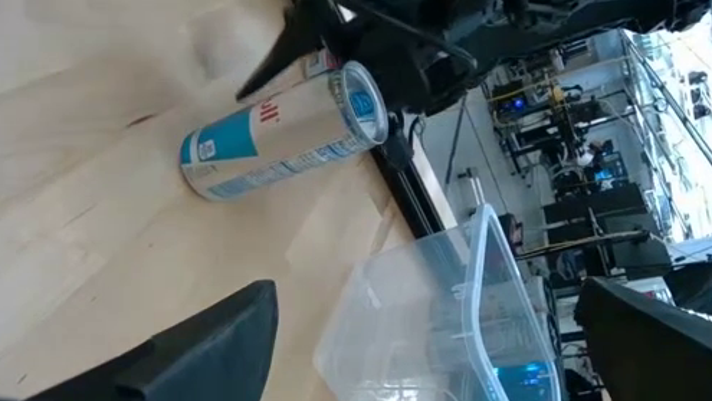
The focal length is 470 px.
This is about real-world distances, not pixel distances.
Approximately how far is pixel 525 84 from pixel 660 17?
4669mm

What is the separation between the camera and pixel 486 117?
16.639 feet

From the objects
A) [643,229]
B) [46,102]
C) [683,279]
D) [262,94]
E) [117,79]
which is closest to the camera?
[46,102]

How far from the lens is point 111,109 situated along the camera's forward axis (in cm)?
28.8

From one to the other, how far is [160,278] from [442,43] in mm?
247

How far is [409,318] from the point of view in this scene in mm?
366

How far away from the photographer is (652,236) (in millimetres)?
3348

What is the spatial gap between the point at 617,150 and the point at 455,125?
1846 mm

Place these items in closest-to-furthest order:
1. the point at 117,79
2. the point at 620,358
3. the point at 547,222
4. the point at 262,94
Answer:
1. the point at 620,358
2. the point at 117,79
3. the point at 262,94
4. the point at 547,222

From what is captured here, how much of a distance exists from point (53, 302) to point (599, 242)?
12.641 feet

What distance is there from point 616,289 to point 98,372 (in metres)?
0.092

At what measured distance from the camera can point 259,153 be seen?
0.291 metres

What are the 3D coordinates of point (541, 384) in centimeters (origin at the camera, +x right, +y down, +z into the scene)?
(20.5, 20.2, 49.4)

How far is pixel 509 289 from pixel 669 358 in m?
0.433

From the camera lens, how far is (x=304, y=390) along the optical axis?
365mm

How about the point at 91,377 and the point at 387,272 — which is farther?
the point at 387,272

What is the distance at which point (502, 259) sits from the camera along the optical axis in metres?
0.460

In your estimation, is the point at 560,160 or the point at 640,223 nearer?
the point at 640,223

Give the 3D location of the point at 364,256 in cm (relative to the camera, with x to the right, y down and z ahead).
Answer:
(1.0, 6.2, 51.4)

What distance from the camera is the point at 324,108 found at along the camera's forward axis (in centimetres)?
26.8

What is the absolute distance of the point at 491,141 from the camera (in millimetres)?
4997

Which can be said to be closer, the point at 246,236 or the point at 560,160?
the point at 246,236

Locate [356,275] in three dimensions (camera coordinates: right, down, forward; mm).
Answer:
(1, 77, 480)
